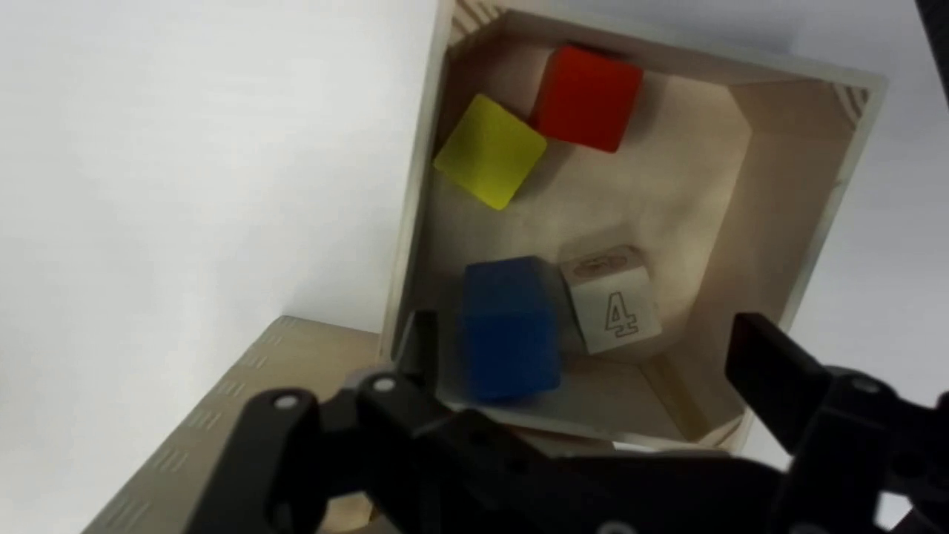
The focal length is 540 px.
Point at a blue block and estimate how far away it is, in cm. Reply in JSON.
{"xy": [512, 334], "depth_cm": 18.2}
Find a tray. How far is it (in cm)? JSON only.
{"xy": [770, 215], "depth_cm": 19.6}
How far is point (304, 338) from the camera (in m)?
0.224
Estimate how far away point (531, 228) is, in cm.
22.9
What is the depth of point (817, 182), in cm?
17.5
